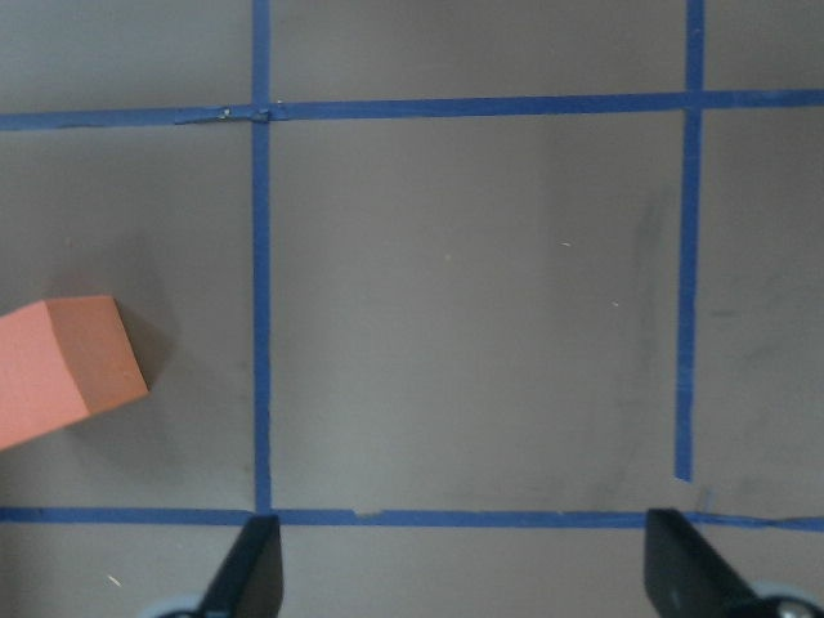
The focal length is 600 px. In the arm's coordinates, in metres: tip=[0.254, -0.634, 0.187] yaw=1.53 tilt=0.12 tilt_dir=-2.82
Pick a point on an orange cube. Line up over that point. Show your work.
Orange cube: at (70, 367)
Going straight down, the gripper lands at: (452, 412)
Gap right in the image ~ -0.191 m
Gap up in the image ~ 0.034 m
Image right, in the arm's axes = (cos(yaw), sin(yaw)) = (cos(1.53), sin(1.53)) = (0.041, 0.999)
Image up, in the arm's axes = (-sin(yaw), cos(yaw)) = (-0.999, 0.041)
Move = gap right * image right + gap up * image up = -0.191 * (0.041, 0.999) + 0.034 * (-0.999, 0.041) = (-0.042, -0.189) m
New position = tip + move = (0.254, -0.634) + (-0.042, -0.189) = (0.212, -0.823) m
Distance to move = sqrt((-0.042)**2 + (-0.189)**2) = 0.194 m
Already lined up (within 0.02 m)? 0.194 >= 0.02, so no
